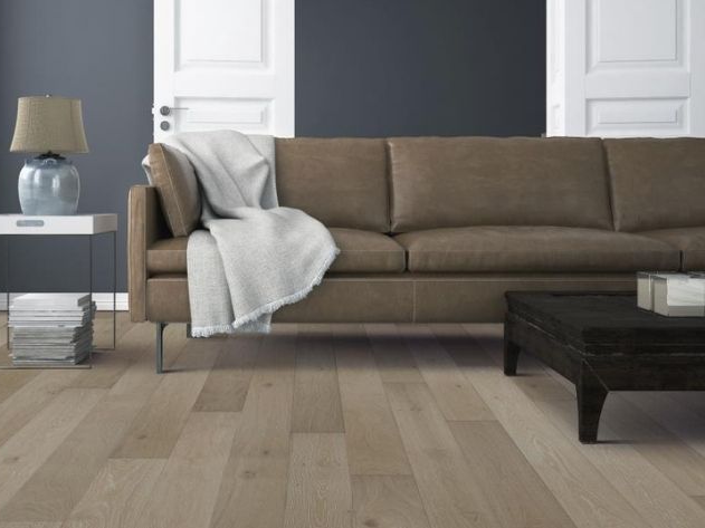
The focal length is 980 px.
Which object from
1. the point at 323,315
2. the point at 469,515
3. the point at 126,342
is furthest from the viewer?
the point at 126,342

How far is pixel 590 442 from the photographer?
7.47 feet

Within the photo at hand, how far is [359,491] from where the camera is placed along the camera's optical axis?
1.89 meters

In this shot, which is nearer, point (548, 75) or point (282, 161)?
point (282, 161)

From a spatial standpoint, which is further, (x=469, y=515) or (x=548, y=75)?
(x=548, y=75)

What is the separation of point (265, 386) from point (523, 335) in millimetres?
809

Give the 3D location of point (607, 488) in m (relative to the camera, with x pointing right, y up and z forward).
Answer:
(0.50, -0.44, 1.91)

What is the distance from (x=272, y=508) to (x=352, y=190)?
229 centimetres

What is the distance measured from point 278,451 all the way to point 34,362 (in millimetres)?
1498

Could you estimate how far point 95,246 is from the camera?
17.2 ft

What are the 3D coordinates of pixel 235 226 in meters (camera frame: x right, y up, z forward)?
(-0.41, 0.13, 3.42)

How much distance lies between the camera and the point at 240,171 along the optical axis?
3.82 meters

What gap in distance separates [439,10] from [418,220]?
3076 mm

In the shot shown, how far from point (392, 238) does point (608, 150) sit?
1112mm

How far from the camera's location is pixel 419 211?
3908 millimetres

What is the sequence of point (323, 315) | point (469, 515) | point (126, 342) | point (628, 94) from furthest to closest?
1. point (628, 94)
2. point (126, 342)
3. point (323, 315)
4. point (469, 515)

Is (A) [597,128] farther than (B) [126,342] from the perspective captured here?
Yes

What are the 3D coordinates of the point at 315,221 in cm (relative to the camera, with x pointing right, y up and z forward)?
(-13, 15, 347)

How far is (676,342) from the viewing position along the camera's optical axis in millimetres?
2326

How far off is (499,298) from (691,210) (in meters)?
1.09

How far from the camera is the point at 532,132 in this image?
660cm

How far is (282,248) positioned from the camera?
3.31 meters

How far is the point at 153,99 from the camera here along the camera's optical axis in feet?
17.1
